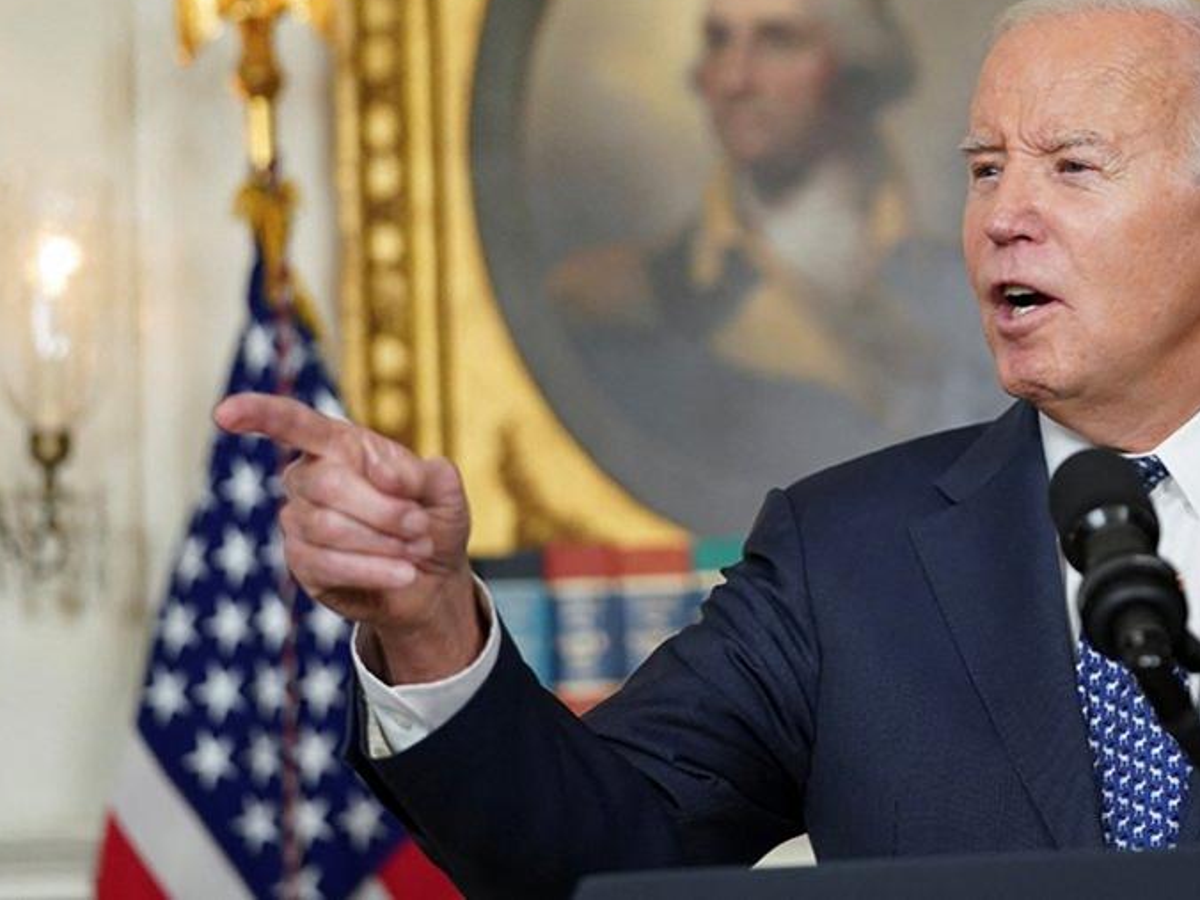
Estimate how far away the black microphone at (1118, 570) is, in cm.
367.6
